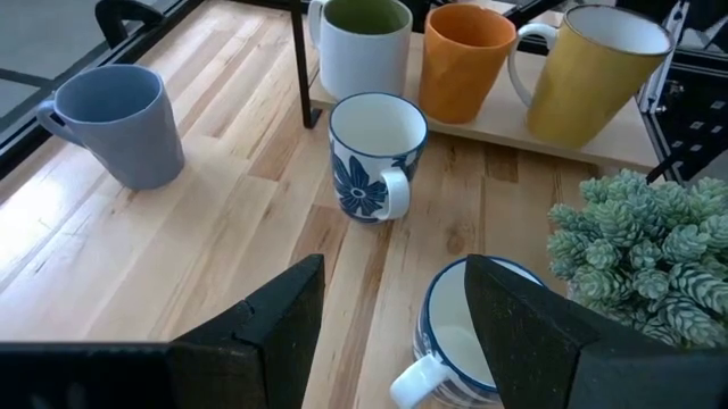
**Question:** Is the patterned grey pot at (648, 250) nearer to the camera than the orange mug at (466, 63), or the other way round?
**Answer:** the patterned grey pot

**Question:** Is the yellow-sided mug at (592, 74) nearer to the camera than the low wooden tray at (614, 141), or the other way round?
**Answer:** the yellow-sided mug

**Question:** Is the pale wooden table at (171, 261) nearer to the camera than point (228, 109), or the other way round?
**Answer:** the pale wooden table at (171, 261)

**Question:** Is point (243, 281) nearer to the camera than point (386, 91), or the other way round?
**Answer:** point (243, 281)

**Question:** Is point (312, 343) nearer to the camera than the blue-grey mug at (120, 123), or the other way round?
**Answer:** point (312, 343)

